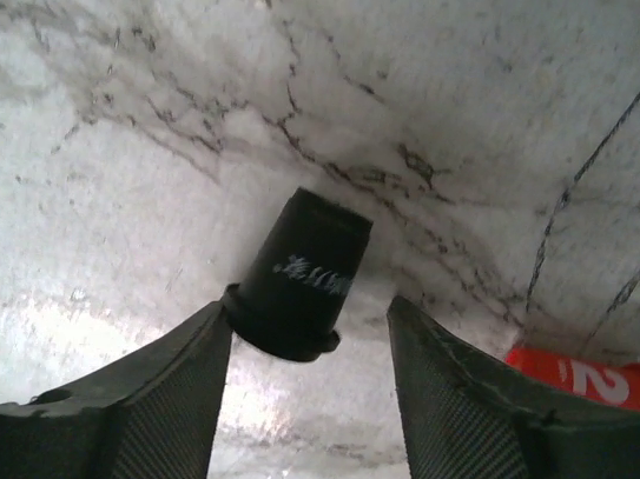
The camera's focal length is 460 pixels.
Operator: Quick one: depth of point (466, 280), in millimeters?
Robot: around 148 millimeters
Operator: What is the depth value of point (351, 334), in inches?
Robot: around 6.2 inches
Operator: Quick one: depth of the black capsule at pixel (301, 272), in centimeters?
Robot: around 12.2 centimeters
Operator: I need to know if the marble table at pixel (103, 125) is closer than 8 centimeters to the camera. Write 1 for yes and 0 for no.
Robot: 0
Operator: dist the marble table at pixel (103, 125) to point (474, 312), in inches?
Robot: around 5.2 inches
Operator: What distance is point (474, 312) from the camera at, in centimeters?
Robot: around 15.1 centimeters
